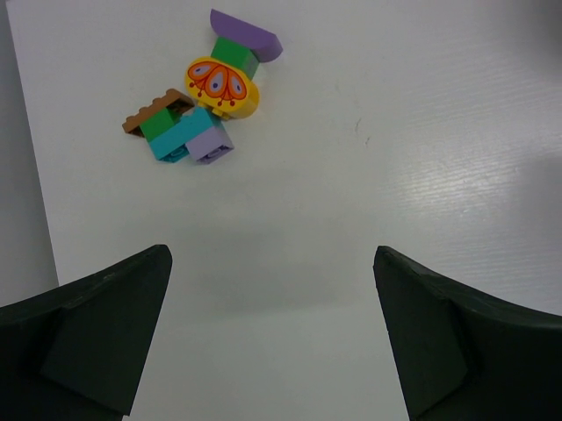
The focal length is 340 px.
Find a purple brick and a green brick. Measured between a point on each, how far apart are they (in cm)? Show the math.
Purple brick: at (207, 146), depth ~ 30.3 cm
Green brick: at (231, 53), depth ~ 29.4 cm
Difference in the image plane ~ 8.3 cm
Depth difference = 30.3 - 29.4 = 0.9 cm
Straight-line distance = sqrt(difference in the image plane**2 + depth difference**2) = sqrt(8.3**2 + 0.9**2) = 8.3 cm
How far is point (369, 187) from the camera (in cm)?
30.6
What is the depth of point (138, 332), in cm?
12.0
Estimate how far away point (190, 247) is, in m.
0.348
